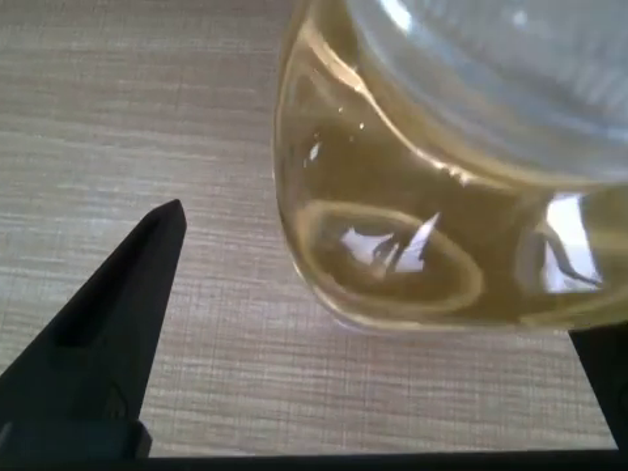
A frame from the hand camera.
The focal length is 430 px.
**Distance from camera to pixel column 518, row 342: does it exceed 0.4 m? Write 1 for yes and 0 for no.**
0

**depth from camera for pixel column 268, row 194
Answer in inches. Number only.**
8.0

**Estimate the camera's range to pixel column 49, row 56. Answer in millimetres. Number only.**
233

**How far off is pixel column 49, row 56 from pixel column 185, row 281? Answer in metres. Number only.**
0.153

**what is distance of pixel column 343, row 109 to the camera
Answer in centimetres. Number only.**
19.9

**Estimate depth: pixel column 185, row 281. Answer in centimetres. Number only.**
19.5

